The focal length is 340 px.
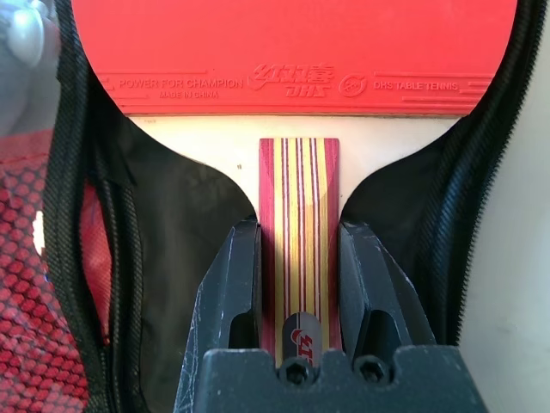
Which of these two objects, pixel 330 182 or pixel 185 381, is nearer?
pixel 185 381

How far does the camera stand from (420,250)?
0.356 feet

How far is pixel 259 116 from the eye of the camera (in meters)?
0.101

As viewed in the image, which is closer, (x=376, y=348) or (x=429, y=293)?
(x=376, y=348)

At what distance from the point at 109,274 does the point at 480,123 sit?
12.9 cm

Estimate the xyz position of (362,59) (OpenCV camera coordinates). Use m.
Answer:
(0.026, -0.041, 0.094)

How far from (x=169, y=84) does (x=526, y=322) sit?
0.419 ft

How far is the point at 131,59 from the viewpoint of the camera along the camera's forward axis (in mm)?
93

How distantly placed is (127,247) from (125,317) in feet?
0.078

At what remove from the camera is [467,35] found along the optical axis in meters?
0.092

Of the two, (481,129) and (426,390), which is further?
(481,129)

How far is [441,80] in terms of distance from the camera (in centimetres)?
9.5

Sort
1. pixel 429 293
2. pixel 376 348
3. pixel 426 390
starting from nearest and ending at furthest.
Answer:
pixel 426 390 → pixel 376 348 → pixel 429 293

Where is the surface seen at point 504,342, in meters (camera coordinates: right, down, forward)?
(0.072, 0.042, 0.103)

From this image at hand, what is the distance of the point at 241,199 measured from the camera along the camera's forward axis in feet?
0.379

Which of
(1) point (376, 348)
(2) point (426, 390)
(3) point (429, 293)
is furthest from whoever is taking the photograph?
(3) point (429, 293)

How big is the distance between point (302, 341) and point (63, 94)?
108mm

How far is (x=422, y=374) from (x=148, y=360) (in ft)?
0.300

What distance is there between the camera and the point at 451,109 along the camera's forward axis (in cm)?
9.6

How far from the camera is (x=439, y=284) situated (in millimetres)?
103

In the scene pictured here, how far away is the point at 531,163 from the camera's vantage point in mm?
106

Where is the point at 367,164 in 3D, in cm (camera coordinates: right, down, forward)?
(2.9, -1.2, 10.0)

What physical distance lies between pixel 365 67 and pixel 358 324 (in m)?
0.069
